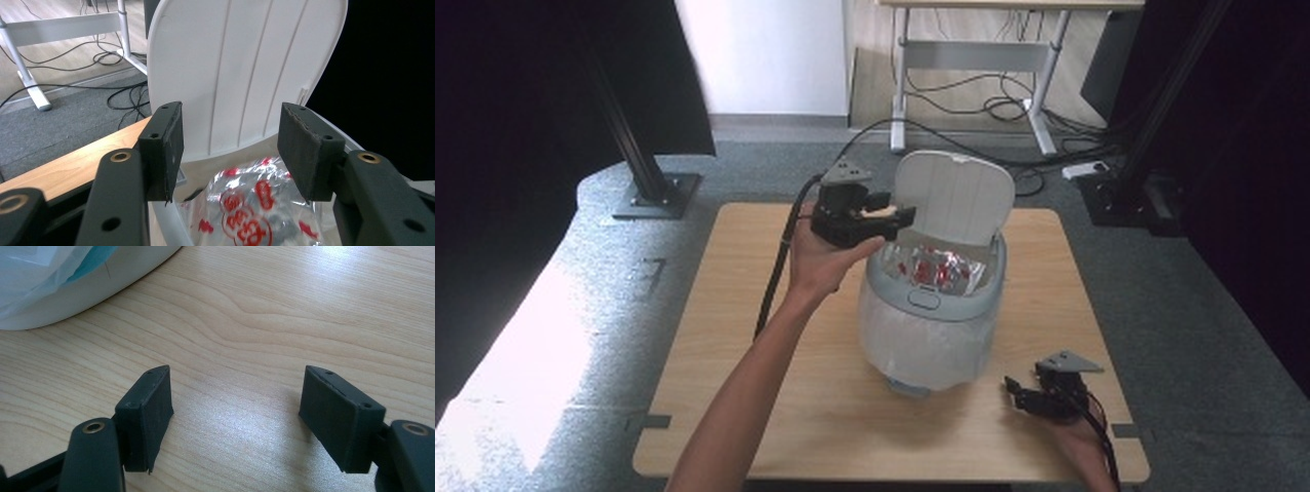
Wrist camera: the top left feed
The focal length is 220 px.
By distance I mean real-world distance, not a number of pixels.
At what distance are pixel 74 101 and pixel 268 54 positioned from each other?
1616 mm

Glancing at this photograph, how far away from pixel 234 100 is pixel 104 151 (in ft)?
1.240

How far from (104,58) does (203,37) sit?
6.773 ft

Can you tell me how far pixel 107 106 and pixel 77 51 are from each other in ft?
2.786

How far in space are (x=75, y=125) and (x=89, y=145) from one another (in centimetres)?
101.7

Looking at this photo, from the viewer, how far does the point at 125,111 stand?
1.464m

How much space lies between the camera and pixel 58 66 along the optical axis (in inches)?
67.32

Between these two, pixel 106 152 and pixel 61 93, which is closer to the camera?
pixel 106 152

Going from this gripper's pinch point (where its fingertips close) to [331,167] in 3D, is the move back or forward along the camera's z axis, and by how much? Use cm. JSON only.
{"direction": "back", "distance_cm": 2.5}

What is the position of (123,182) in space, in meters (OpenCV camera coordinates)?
(-0.027, 0.017, 0.064)

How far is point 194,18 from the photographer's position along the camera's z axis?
0.120 m

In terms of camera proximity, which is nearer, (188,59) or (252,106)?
(188,59)

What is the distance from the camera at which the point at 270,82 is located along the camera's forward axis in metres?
0.191

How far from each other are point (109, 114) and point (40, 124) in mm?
365

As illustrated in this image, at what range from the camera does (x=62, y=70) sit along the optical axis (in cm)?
169.1

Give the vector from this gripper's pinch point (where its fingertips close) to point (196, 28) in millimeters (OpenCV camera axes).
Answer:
(-17, -48, 17)

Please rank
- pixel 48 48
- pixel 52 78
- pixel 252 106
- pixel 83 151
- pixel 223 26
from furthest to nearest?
pixel 48 48
pixel 52 78
pixel 83 151
pixel 252 106
pixel 223 26

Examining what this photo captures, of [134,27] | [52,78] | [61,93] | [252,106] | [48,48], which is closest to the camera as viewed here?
[252,106]

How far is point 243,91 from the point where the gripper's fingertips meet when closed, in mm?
79

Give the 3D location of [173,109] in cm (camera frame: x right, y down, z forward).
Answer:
(-2.0, -0.6, 10.1)

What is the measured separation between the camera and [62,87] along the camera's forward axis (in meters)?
1.538

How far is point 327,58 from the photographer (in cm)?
20.1

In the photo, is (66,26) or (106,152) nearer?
(106,152)

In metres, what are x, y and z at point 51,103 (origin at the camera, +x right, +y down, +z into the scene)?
(-1.065, -0.129, 1.411)

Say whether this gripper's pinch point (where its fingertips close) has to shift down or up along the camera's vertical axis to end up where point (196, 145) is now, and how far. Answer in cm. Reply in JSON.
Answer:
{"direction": "down", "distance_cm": 2.3}

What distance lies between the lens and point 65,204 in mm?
70

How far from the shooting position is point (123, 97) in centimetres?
155.8
